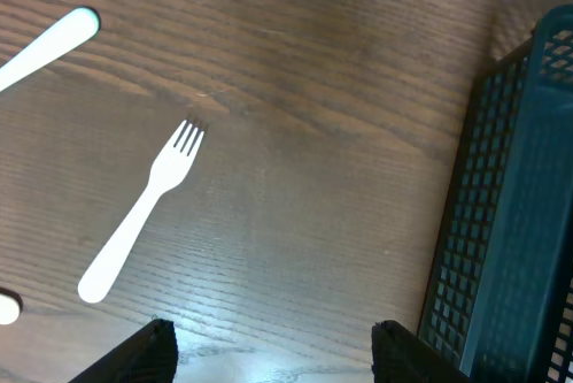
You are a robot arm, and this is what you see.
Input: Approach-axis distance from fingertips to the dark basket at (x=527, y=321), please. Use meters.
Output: 0.165 meters or so.
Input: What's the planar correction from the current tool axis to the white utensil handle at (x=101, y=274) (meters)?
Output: Move 0.132 meters to the left and 0.104 meters down.
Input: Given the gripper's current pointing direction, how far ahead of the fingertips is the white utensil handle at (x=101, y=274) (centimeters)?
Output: About 17.0 centimeters, forward only.
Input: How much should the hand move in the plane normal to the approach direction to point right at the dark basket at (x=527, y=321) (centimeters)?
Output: Aligning the claw with the dark basket at (x=527, y=321) in the gripper's own frame takes 21.6 centimeters to the right and 14.9 centimeters down.
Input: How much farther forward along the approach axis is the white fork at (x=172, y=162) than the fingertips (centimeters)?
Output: Looks like 20.6 centimeters.
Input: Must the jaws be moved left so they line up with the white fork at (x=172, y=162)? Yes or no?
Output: Yes
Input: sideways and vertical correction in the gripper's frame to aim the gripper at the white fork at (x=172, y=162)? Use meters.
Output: To center the white fork at (x=172, y=162) on the tool axis, the gripper moves 0.075 meters to the left and 0.024 meters down.
